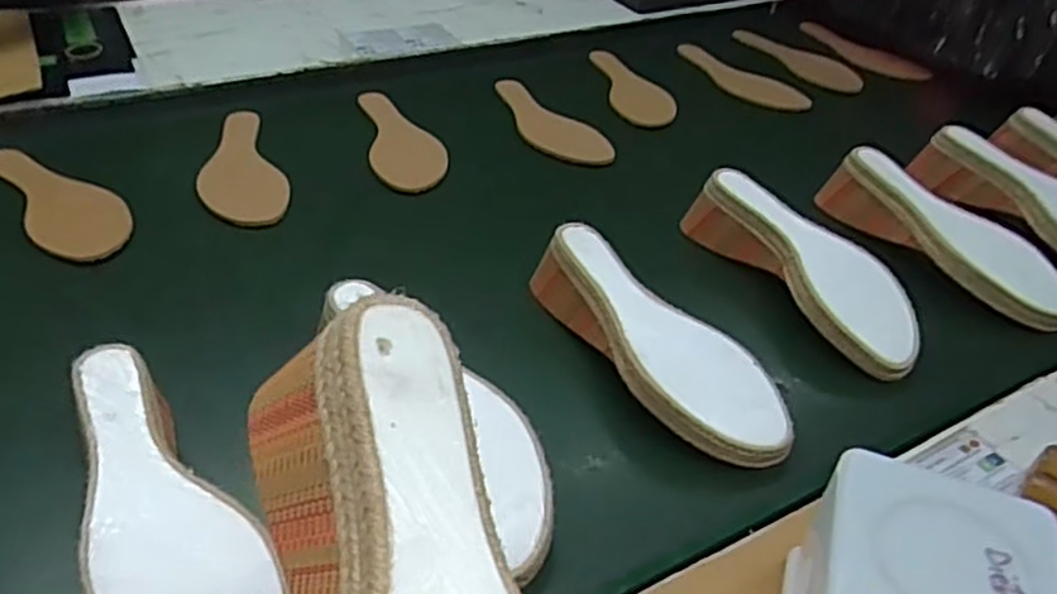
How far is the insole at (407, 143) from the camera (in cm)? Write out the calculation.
Edges: (357, 100), (446, 174)
Actual size ~ 12.9 cm
Size in the image = sqrt((446 - 357)**2 + (174 - 100)**2) = 116 px
Focal length ~ 790 px
Depth = focal length * actual size / size in the image = 790 * 12.9 / 116 = 87.9 cm
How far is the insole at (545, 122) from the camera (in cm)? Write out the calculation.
Edges: (494, 88), (613, 161)
Actual size ~ 16.5 cm
Size in the image = sqrt((613 - 494)**2 + (161 - 88)**2) = 140 px
Depth = focal length * actual size / size in the image = 790 * 16.5 / 140 = 93.1 cm
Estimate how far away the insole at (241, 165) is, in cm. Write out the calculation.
Edges: (242, 110), (242, 226)
Actual size ~ 11.9 cm
Size in the image = 226 - 110 = 116 px
Depth = focal length * actual size / size in the image = 790 * 11.9 / 116 = 81.0 cm
